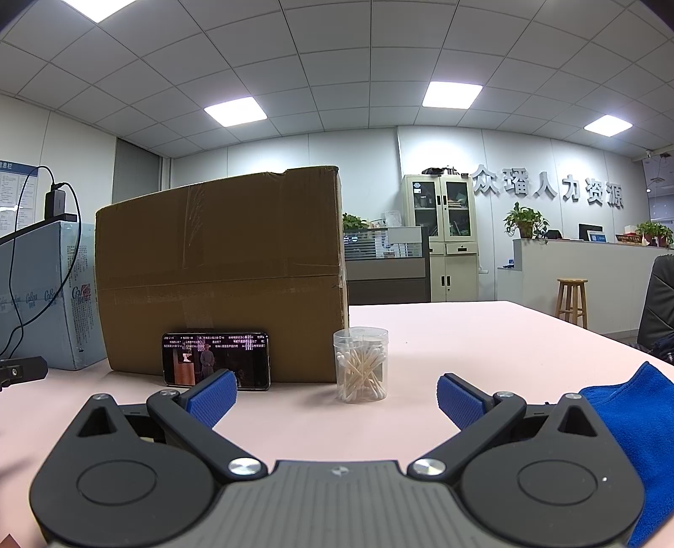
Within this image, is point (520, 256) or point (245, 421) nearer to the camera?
point (245, 421)

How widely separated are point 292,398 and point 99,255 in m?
0.403

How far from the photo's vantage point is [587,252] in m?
2.286

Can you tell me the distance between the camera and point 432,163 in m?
3.869

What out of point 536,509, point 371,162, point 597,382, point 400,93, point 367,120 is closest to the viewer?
point 536,509

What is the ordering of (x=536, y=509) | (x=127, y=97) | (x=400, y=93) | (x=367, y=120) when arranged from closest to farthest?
(x=536, y=509)
(x=127, y=97)
(x=400, y=93)
(x=367, y=120)

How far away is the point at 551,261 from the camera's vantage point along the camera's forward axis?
2.386 metres

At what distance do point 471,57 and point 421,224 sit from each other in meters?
2.041

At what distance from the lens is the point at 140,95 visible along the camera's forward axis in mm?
2198

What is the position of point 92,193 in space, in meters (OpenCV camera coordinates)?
(-2.861, -1.220, 2.679)

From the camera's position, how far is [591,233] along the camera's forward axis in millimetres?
2435

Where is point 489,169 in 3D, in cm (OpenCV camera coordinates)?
(209.9, -179.4, 376.5)

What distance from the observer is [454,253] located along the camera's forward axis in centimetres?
350.1

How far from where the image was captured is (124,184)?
3257 millimetres

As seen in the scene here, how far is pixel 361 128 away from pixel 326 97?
1.072m

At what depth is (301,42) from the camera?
1.931m

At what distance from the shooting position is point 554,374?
0.357 metres

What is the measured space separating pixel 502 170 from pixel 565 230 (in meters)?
1.319

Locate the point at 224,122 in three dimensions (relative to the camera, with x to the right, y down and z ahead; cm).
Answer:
(-141.8, -219.4, 331.5)

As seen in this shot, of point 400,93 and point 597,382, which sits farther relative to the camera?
point 400,93

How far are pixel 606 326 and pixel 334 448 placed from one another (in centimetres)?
340.9

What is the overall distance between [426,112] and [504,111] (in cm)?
102.6

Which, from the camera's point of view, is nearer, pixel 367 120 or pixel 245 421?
pixel 245 421
